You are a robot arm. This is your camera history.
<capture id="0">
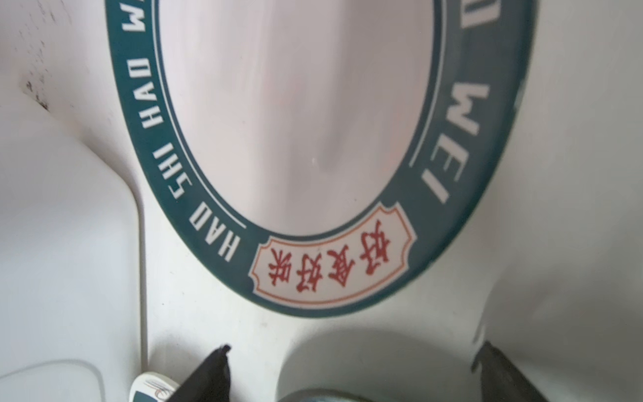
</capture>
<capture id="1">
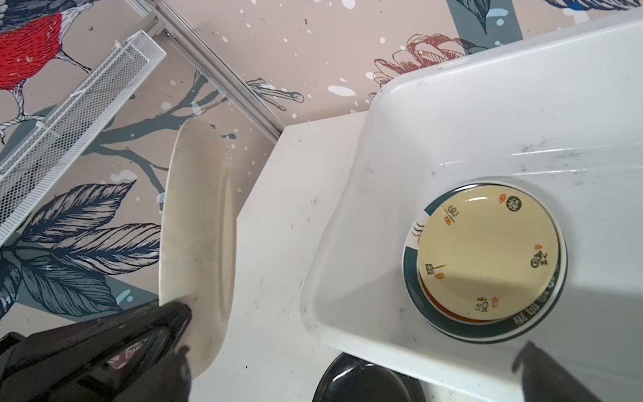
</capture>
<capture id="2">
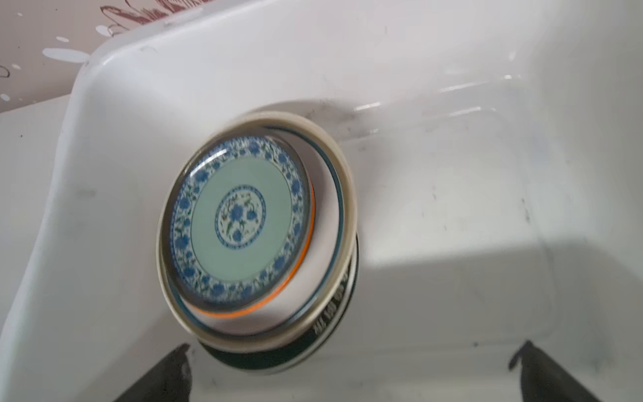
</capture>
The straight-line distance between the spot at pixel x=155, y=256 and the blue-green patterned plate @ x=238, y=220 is 9 centimeters.
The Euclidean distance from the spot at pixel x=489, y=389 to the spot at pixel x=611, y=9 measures 26 centimeters.
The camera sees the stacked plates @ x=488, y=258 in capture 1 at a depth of 37 centimeters.
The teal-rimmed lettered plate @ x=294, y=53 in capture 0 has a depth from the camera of 11 centimeters.
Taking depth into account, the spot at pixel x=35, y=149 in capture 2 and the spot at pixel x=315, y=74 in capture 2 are 50 centimeters apart.
